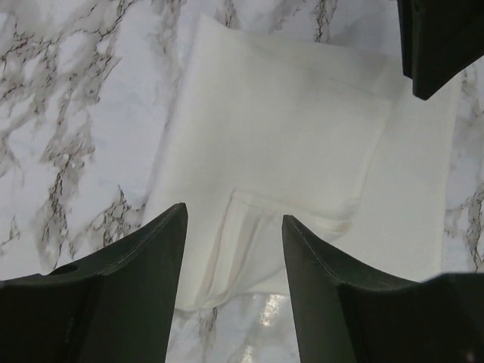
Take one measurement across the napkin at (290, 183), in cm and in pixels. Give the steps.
Actual span ≈ 28.7 cm
Edge pixels: (163, 156), (443, 216)
Span in pixels = √((443 − 163)² + (216 − 156)²) = 286 px
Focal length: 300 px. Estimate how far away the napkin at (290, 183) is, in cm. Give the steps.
Distance from the camera = focal length × actual span ÷ span in pixels = 300 × 28.7 ÷ 286 = 30.1 cm
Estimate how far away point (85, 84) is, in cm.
26.7
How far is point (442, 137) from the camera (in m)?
0.309
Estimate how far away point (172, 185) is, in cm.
27.0
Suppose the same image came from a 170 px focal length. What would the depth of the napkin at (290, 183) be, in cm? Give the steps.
Distance from the camera = focal length × actual span ÷ span in pixels = 170 × 28.7 ÷ 286 = 17.1 cm
